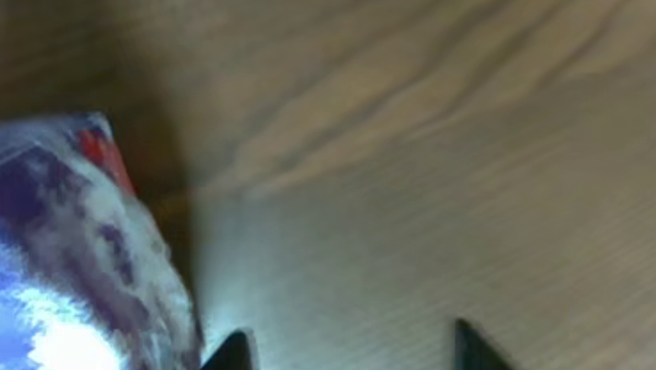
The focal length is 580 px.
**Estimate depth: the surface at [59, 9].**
Around 224 millimeters.

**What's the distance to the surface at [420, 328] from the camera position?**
The surface at [420, 328] sits about 281 millimeters away.

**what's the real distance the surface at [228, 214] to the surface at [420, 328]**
~108 millimeters

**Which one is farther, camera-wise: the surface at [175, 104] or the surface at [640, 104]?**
The surface at [640, 104], by depth.

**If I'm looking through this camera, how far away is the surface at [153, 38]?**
It's about 233 millimeters away.

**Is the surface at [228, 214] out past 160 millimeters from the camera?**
yes

